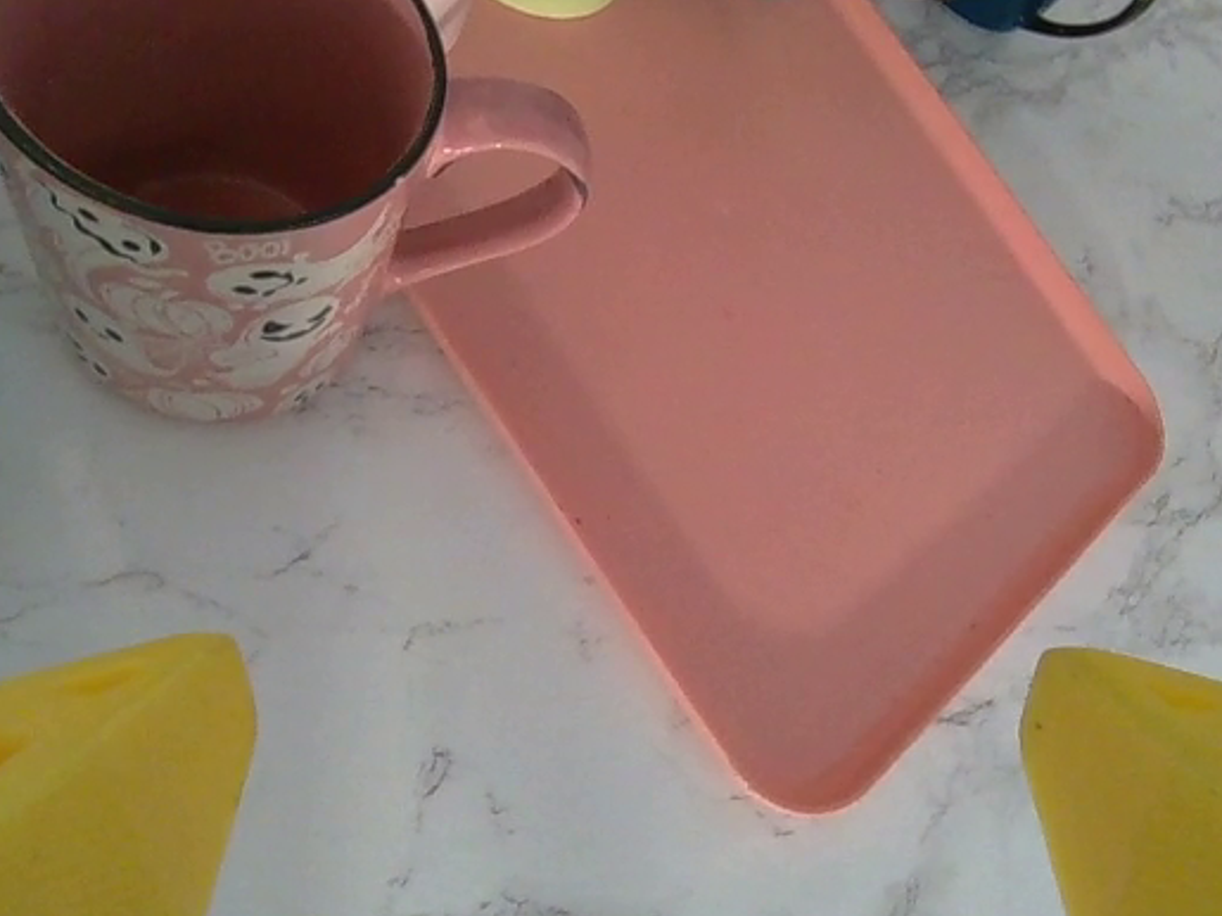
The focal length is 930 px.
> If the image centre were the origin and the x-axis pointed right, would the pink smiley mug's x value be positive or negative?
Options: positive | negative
negative
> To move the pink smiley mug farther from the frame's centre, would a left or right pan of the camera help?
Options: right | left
right
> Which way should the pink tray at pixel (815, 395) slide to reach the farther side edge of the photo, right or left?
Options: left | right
left
